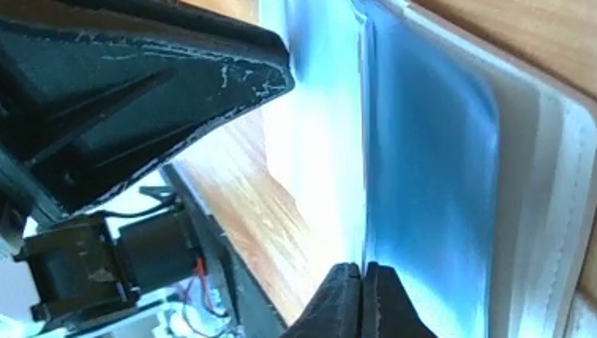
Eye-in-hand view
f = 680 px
* **the spot at pixel (236, 123) range from camera (mm):** 368
* **3D dist the spot at pixel (90, 127) to the spot at pixel (3, 288) (mm):** 364
* **the spot at pixel (479, 16) camera range (mm):** 133
